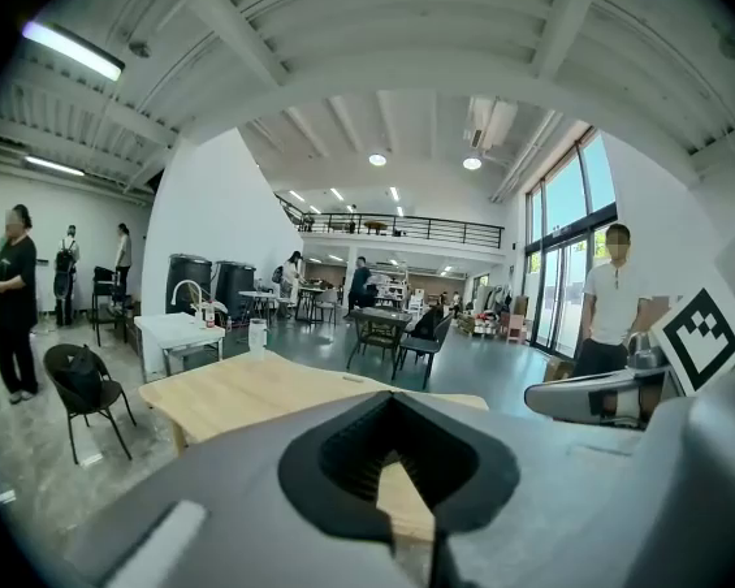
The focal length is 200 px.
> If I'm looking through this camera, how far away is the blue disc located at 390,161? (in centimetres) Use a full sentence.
I don't see any blue disc in this image.
> Find any table. Give the pixel, then the depth in centimetres.
237,390, 70 cm
> Depth of the spot at pixel 549,306 from the viewer? (in centimetres) Use a full sentence.
The camera sees the spot at pixel 549,306 at a depth of 325 cm.
